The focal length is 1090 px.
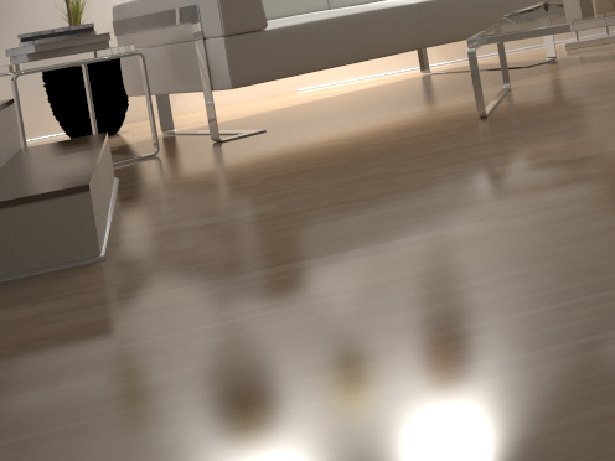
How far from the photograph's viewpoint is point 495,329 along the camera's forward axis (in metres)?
1.36

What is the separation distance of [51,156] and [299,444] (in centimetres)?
194

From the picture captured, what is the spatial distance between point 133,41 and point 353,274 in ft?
9.37

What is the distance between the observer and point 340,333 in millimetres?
1466

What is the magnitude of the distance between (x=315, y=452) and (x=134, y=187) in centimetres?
216

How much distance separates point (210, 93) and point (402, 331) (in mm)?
2632

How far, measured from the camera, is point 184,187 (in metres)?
3.02

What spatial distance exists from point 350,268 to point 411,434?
70cm

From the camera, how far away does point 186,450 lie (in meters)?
1.19

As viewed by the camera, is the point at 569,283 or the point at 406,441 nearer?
the point at 406,441

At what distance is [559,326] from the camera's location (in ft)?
4.34

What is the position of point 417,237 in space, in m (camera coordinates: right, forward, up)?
(0.19, 1.92, -0.01)

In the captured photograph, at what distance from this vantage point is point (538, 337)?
1.30m

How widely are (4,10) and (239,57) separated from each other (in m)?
2.14

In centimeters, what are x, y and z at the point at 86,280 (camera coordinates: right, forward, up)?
(-40, 208, -8)

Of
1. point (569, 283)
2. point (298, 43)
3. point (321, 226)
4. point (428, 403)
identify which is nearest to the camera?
point (428, 403)

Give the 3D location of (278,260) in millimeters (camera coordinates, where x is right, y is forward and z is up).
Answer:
(-49, 1943, -49)

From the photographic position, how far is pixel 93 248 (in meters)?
2.24

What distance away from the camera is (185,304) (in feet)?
5.82

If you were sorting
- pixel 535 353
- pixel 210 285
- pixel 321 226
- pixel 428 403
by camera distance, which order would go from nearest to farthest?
pixel 428 403 → pixel 535 353 → pixel 210 285 → pixel 321 226

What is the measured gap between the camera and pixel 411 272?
5.57ft

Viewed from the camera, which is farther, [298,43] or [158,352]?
[298,43]

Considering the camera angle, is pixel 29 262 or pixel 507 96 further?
pixel 507 96
